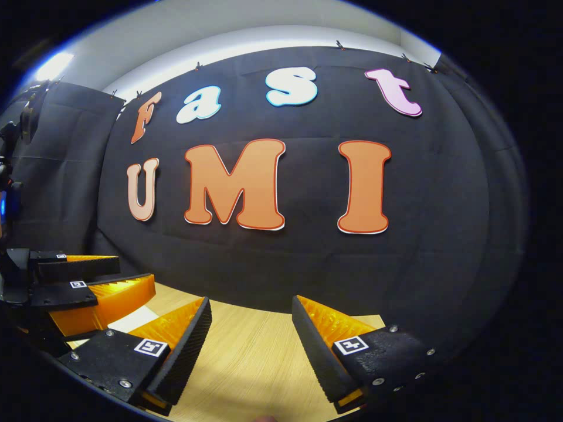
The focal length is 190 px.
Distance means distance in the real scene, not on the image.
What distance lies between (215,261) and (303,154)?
470 millimetres

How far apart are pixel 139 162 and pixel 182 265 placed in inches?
22.28

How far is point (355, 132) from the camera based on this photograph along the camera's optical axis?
48.4 centimetres

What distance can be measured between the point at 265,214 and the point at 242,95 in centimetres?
46.7

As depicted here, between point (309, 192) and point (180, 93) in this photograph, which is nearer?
point (309, 192)

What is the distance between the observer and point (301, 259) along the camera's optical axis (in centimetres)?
54.5

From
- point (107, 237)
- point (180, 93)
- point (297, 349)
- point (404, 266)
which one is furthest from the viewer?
point (107, 237)

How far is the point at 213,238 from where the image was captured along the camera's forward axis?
0.591m

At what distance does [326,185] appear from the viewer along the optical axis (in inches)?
20.20

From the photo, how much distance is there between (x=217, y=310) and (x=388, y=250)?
0.651 metres

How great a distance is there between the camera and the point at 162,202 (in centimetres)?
63.9

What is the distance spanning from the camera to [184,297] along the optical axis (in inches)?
26.85

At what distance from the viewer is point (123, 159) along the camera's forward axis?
0.696m

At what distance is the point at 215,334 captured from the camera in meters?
0.464

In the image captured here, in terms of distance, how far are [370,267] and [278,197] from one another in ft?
1.182

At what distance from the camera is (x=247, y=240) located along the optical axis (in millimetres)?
568

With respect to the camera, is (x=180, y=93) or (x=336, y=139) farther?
(x=180, y=93)

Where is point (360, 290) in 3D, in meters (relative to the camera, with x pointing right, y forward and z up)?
(0.264, 0.529, -0.271)

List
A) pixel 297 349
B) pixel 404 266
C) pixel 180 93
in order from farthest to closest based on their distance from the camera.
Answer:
pixel 180 93 > pixel 404 266 > pixel 297 349

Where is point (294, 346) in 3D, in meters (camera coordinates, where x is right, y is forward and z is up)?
(0.064, 0.435, -0.444)

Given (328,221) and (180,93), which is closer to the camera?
(328,221)

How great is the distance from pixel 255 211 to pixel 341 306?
0.451 meters

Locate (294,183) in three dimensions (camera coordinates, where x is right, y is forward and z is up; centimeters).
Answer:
(3.6, 52.8, 8.7)
